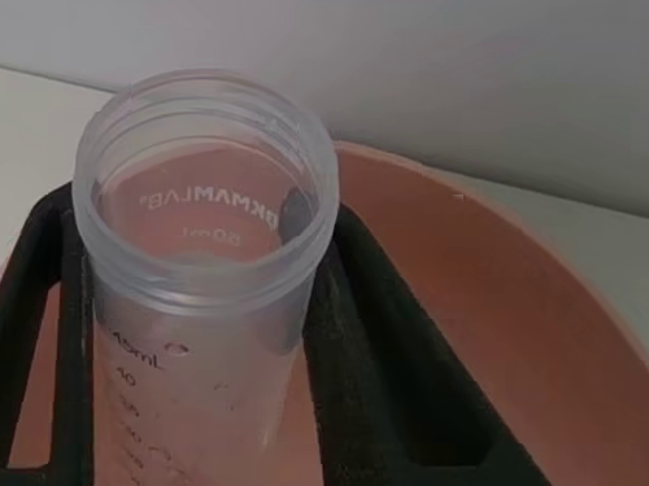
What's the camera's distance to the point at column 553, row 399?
208 millimetres
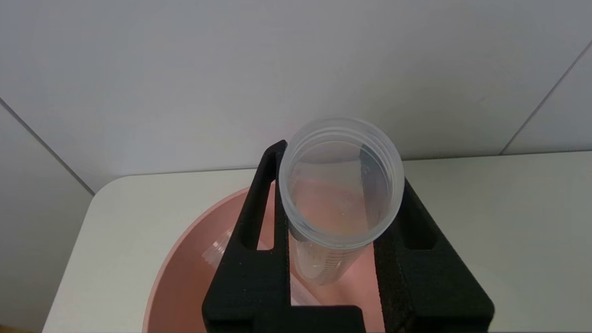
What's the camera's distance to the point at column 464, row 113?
259 millimetres
